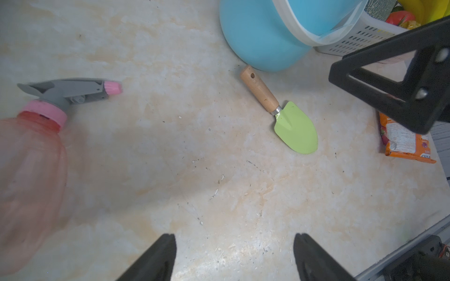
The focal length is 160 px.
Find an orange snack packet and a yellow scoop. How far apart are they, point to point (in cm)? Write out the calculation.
Orange snack packet: at (406, 144), depth ≈ 34.3 cm
Yellow scoop: at (294, 128), depth ≈ 28.2 cm
Gap across the image ≈ 27.2 cm
Depth gap = 34.3 − 28.2 = 6.1 cm
Distance = √(gap across the image² + depth gap²) = √(27.2² + 6.1²) = 27.9 cm
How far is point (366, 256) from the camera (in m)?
0.292
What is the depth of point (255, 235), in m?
0.230
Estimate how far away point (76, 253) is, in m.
0.165
